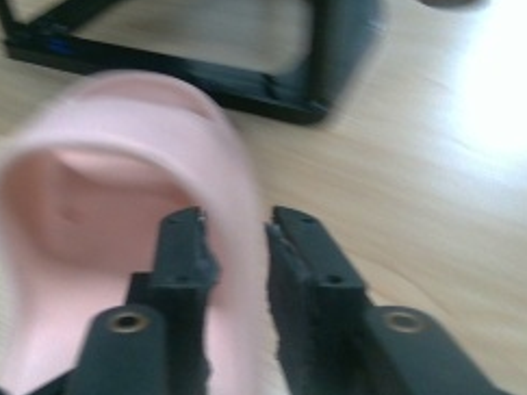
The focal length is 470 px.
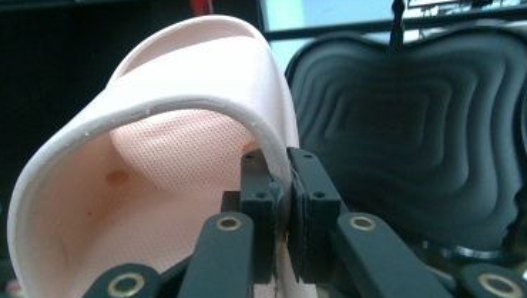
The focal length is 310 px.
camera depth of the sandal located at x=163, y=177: 16.2 cm.
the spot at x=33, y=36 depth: 93.9 cm.
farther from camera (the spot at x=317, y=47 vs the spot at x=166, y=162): The spot at x=317, y=47.
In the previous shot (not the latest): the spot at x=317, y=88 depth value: 27.4 cm.
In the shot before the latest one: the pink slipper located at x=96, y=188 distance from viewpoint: 22.0 cm.
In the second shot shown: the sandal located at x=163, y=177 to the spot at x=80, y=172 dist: 5.2 cm.
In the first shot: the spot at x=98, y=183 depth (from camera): 22.0 cm.
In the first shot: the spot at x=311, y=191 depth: 24.5 cm.
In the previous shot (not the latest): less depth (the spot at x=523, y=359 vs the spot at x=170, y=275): The spot at x=170, y=275.
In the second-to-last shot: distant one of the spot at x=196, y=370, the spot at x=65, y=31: The spot at x=65, y=31.
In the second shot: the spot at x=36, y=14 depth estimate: 93.0 cm.
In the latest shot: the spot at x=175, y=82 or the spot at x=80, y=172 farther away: The spot at x=80, y=172.
